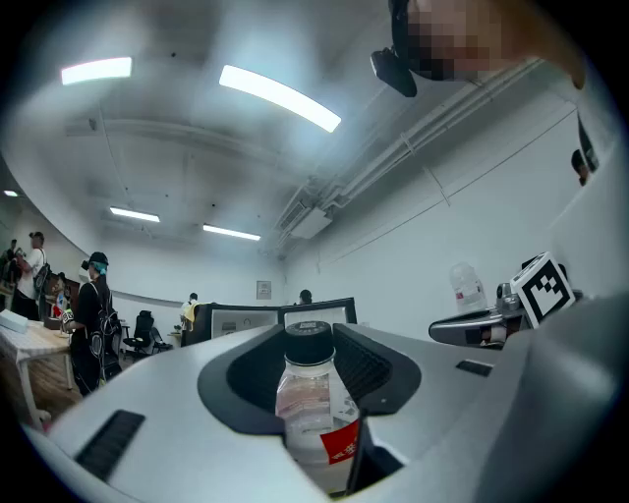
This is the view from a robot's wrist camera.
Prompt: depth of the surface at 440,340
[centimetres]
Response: 14.7 cm.

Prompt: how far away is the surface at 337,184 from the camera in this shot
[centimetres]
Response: 230.6 cm.

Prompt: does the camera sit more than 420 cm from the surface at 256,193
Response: No.

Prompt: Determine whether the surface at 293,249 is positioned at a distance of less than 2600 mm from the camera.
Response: No.

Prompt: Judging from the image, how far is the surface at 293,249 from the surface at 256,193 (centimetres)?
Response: 223.2 cm.

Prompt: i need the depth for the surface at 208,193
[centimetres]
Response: 253.0 cm.

